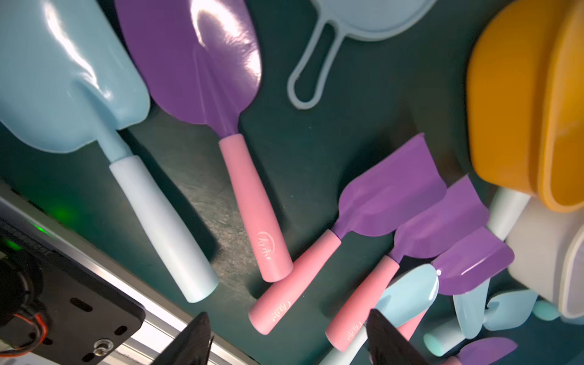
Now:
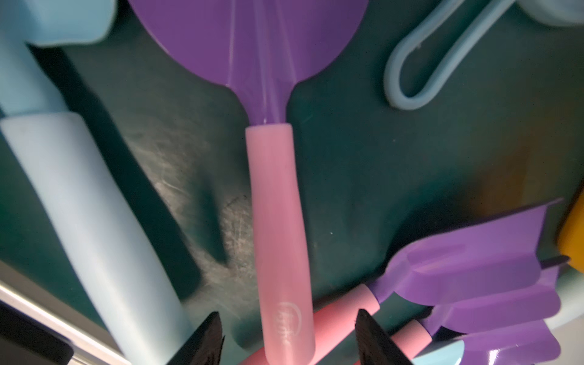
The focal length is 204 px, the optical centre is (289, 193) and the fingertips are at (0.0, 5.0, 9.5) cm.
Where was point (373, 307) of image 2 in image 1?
[336, 243]
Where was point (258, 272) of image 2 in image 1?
[244, 223]
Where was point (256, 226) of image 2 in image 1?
[236, 195]
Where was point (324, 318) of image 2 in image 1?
[303, 258]
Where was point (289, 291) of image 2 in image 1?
[262, 225]
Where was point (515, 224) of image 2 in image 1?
[409, 155]
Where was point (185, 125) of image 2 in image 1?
[189, 149]
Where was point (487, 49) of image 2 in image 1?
[344, 63]
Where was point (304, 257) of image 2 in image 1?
[266, 202]
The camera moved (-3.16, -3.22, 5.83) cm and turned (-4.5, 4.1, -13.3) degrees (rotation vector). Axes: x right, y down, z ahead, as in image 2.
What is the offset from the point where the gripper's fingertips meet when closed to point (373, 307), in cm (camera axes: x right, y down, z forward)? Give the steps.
In image 1: (336, 243)
Lens distortion: small
Without the rotation = (336, 243) rotated by (4.5, -4.1, 13.3) degrees = (310, 233)
Parallax in y = 233 − 307 = -74 px
Pixels from centre = 233 − 193 = 40 px
Depth = (focal length × move down − pixels from centre × move ahead) ÷ parallax = (204 × (-3.22) − 40 × 5.83) ÷ (-74) = (-656.88 − 233.2) ÷ (-74) = -890.08 ÷ (-74) = 12.0 cm
Right of the camera ≈ 4.9 cm
Down from the camera ≈ 6.3 cm
From the fingertips = (right, down, depth) − fingertips = (4.9, 6.3, 12.0) − (0.0, 5.0, 9.5) = (4.9, 1.3, 2.5) cm
Is that point where the fingertips would close? no
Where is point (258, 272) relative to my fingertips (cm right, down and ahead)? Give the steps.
In image 1: (244, 223)
Lens distortion: small
Without the rotation = (244, 223) rotated by (4.5, -4.1, 13.3) degrees = (225, 194)
Parallax in y = 194 − 272 = -78 px
Pixels from centre = 194 − 193 = 1 px
Depth = (focal length × move down − pixels from centre × move ahead) ÷ parallax = (204 × (-3.22) − 1 × 5.83) ÷ (-78) = (-656.88 − 5.83) ÷ (-78) = -662.71 ÷ (-78) = 8.5 cm
Right of the camera ≈ -1.2 cm
Down from the camera ≈ 3.1 cm
From the fingertips = (right, down, depth) − fingertips = (-1.2, 3.1, 8.5) − (0.0, 5.0, 9.5) = (-1.2, -1.9, -1.0) cm
Is that point where the fingertips would close? no
